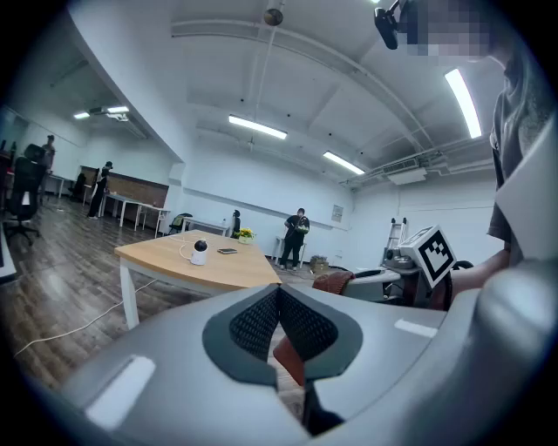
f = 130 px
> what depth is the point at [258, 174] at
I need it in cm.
373.7 cm
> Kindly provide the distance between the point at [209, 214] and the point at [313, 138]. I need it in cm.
341.3 cm
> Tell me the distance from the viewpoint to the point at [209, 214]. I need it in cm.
351.4 cm
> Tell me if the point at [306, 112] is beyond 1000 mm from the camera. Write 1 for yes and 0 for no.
1
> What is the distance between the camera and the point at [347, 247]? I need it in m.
4.345 m
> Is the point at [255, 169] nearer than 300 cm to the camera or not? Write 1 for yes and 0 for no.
0
